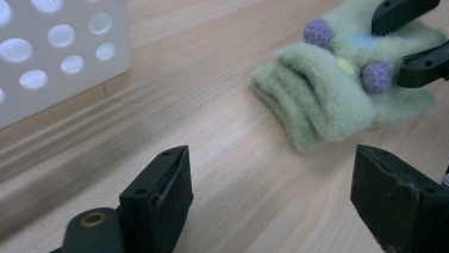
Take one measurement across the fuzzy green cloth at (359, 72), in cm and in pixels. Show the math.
Actual span ≈ 10.4 cm
Edge pixels: (281, 122), (429, 28)
Span in pixels = √((429 − 281)² + (122 − 28)²) = 175 px
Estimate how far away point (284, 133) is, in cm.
15.5
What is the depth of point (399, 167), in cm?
7.7
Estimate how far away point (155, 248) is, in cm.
6.5
